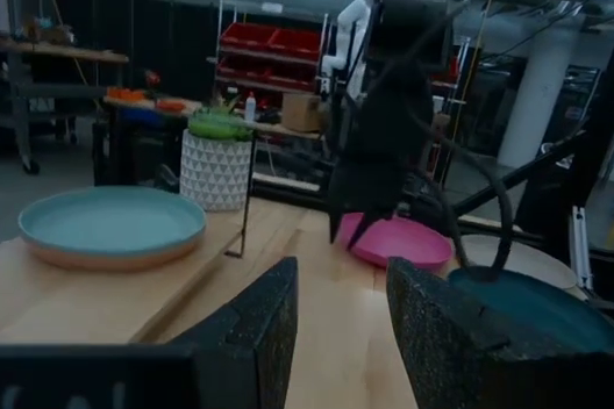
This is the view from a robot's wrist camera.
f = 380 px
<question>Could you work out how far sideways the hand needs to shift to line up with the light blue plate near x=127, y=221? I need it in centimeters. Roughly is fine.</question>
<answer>That's 24 centimeters to the left.</answer>
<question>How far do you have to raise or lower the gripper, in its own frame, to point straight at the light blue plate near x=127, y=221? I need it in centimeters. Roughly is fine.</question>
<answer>It's 11 centimeters down.</answer>
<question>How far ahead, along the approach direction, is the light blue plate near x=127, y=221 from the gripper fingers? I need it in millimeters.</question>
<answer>326 millimeters.</answer>
